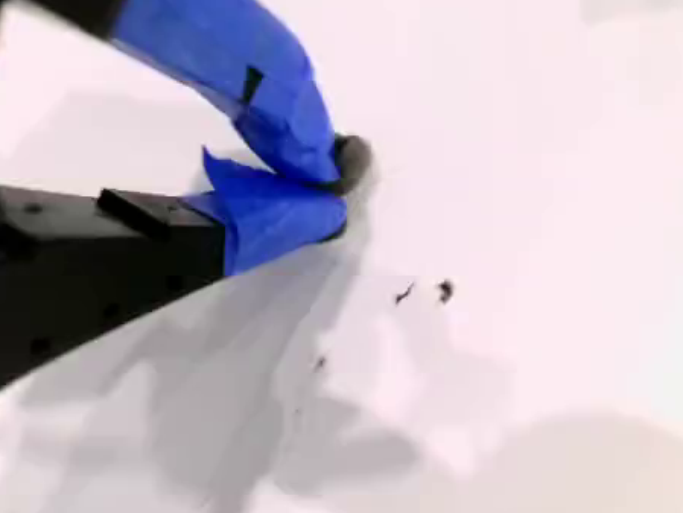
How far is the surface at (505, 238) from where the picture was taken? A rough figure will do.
Somewhere near 13 centimeters.
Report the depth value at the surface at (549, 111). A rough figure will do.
Maybe 13 centimeters.
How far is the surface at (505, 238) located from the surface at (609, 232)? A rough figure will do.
Roughly 2 centimeters.
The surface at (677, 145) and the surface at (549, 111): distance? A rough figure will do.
Approximately 3 centimeters.
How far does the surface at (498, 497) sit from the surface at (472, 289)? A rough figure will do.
That's roughly 4 centimeters.
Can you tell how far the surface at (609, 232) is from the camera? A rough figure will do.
Depth: 12 centimeters.
